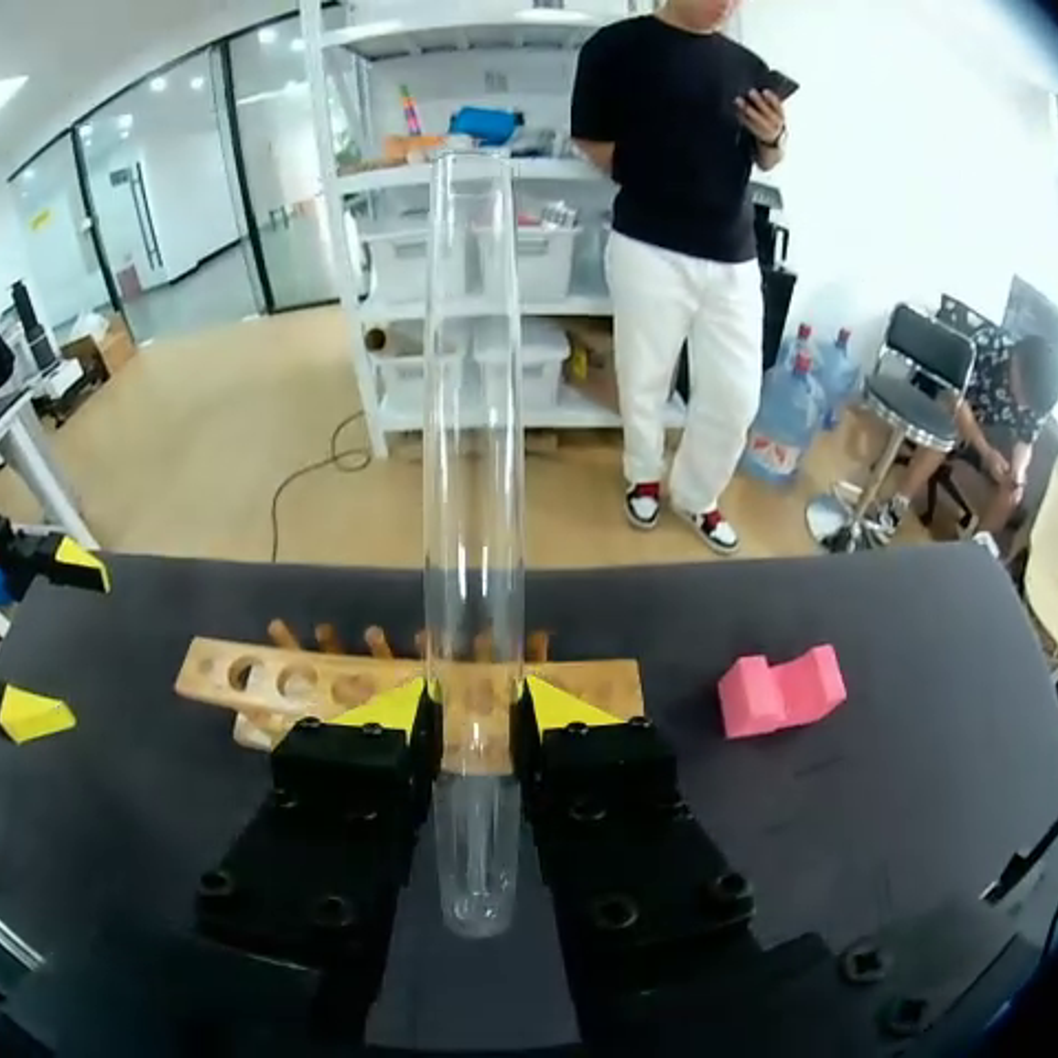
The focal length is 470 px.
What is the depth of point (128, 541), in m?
1.482
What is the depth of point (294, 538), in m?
1.463
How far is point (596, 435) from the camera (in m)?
1.734
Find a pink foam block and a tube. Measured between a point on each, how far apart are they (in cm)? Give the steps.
Pink foam block: at (765, 695), depth: about 23.2 cm
Tube: at (470, 309), depth: about 9.6 cm
Difference across the image: about 23.3 cm
Depth difference = 23.2 - 9.6 = 13.6 cm
Distance = sqrt(difference across the image^2 + depth difference^2) = sqrt(23.3^2 + 13.6^2) = 27.0 cm
